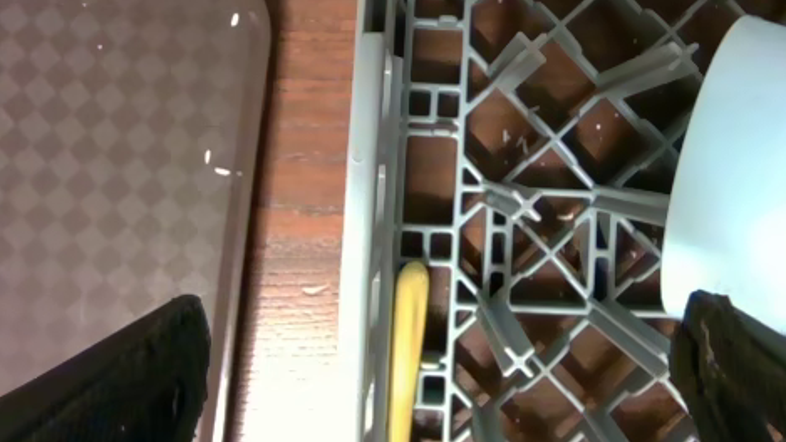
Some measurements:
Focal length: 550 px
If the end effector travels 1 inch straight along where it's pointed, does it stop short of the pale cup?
Yes
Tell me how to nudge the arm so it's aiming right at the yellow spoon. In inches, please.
left: 0.4, then down: 4.4
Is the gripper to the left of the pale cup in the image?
Yes
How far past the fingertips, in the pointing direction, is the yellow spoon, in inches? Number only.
4.3
